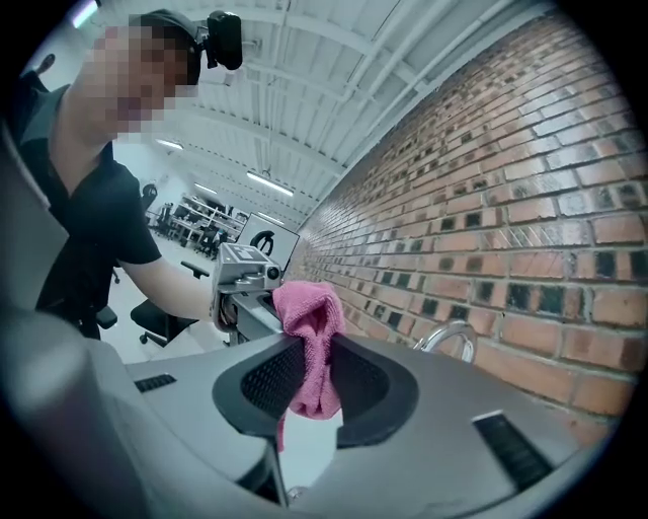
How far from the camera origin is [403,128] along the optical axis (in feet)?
2.71

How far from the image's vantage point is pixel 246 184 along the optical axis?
383.2 centimetres

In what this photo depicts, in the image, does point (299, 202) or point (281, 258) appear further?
point (299, 202)

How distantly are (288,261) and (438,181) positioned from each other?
3.11 meters

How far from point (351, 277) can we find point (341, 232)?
498mm

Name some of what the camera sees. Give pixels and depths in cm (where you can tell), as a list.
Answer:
- faucet [465, 348]
- cloth [309, 336]: 9.5 cm

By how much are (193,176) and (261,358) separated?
585.9 centimetres

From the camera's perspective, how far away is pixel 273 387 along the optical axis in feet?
0.22

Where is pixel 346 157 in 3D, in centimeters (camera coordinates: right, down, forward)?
(42.5, -157.4, 213.9)

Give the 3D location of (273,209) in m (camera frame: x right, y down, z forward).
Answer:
(-1.465, -1.547, 4.661)

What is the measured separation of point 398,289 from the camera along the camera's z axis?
1.484 feet

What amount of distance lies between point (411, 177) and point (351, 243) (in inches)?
18.87

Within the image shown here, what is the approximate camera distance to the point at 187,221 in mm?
3680

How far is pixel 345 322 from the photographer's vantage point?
630 millimetres

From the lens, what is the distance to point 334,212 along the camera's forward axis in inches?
64.22

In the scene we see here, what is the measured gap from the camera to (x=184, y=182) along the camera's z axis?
3.56 m

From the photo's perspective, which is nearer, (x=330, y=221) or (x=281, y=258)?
(x=330, y=221)

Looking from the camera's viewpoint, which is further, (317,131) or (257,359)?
(317,131)
